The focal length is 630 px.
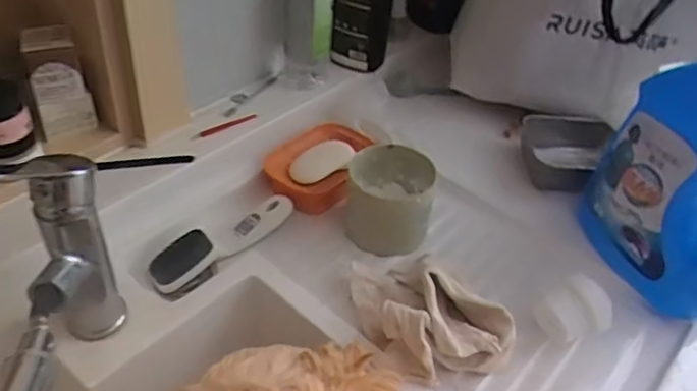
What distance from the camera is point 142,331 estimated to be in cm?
60.1

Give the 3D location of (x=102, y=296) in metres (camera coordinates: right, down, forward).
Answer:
(-0.214, 0.088, 0.545)

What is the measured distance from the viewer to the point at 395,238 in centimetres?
66.9

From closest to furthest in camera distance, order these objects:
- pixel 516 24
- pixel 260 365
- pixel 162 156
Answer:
1. pixel 260 365
2. pixel 162 156
3. pixel 516 24

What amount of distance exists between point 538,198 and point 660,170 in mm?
168

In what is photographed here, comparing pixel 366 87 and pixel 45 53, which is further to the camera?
pixel 366 87

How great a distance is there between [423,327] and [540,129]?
361 millimetres

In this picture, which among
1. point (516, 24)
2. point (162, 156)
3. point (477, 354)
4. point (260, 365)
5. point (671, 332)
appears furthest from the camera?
point (516, 24)

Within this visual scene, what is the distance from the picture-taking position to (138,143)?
0.699m

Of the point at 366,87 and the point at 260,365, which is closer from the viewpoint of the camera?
the point at 260,365

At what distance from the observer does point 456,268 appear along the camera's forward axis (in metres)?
0.632

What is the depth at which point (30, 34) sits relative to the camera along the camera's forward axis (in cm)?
61.1

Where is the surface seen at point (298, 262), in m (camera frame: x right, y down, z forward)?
(-0.053, 0.071, 0.662)

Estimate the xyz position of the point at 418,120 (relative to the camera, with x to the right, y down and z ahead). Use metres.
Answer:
(0.096, -0.102, 0.856)

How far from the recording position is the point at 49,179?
1.472 ft

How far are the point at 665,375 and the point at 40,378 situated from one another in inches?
21.43

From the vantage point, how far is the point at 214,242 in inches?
26.02

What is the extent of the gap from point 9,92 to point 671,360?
0.676 meters

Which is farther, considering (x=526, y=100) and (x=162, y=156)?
(x=526, y=100)

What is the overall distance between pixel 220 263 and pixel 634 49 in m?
0.553

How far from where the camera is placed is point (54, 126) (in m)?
0.647

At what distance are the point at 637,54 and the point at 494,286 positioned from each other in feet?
1.130

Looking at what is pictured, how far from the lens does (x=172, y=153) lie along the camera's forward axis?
69.0cm
